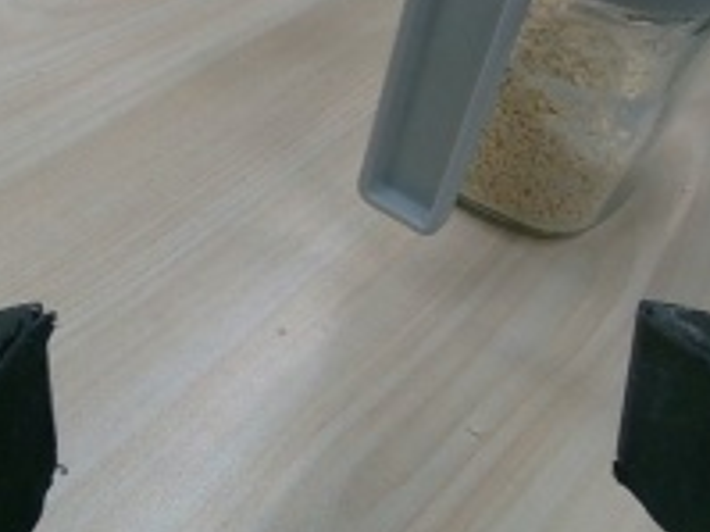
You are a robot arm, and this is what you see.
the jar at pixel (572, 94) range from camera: 183 mm.
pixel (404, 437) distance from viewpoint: 168 mm.
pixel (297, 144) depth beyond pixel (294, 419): 61 mm.
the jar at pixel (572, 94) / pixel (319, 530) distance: 112 mm.
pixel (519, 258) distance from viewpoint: 210 mm.
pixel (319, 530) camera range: 151 mm.
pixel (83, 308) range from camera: 177 mm.
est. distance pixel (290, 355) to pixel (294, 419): 17 mm.
